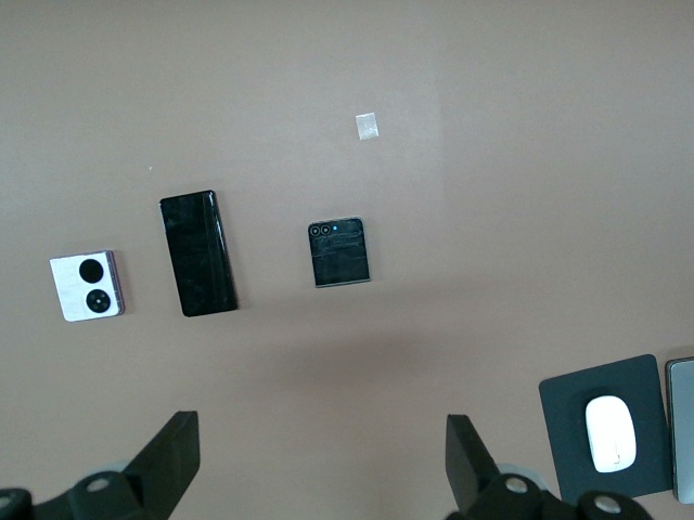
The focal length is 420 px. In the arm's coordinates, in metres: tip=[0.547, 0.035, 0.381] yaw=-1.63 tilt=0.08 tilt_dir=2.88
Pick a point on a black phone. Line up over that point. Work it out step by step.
Black phone: at (191, 213)
Where the gripper would land: (347, 264)
Offset right in the image ≈ -0.195 m
Offset up in the image ≈ 0.069 m
Image right, in the arm's axes = (cos(yaw), sin(yaw)) = (cos(-1.63), sin(-1.63)) = (-0.059, -0.998)
Image up, in the arm's axes = (-sin(yaw), cos(yaw)) = (0.998, -0.059)
Move = offset right * image right + offset up * image up = -0.195 * (-0.059, -0.998) + 0.069 * (0.998, -0.059) = (0.080, 0.191) m
New position = tip + move = (0.547, 0.035) + (0.080, 0.191) = (0.627, 0.226) m
Distance to move = sqrt(0.080^2 + 0.191^2) = 0.207 m
Lined up already (within 0.02 m)? 0.207 >= 0.02, so no
